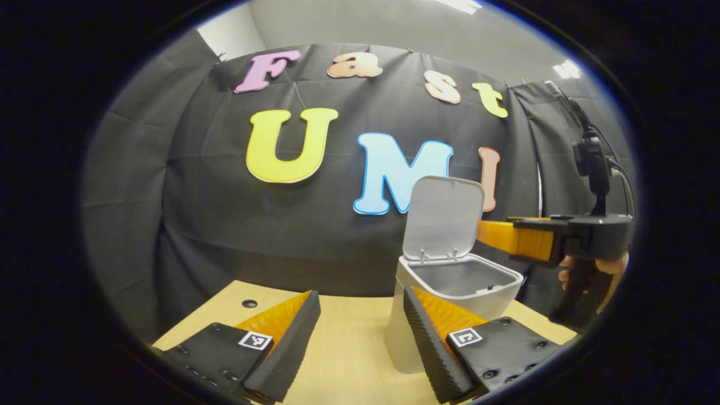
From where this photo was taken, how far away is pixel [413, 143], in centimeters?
68.9 centimeters.

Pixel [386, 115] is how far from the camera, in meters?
0.676 meters.

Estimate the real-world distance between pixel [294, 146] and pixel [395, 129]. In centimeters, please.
39.6 centimeters.

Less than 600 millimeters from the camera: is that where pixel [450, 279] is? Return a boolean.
True

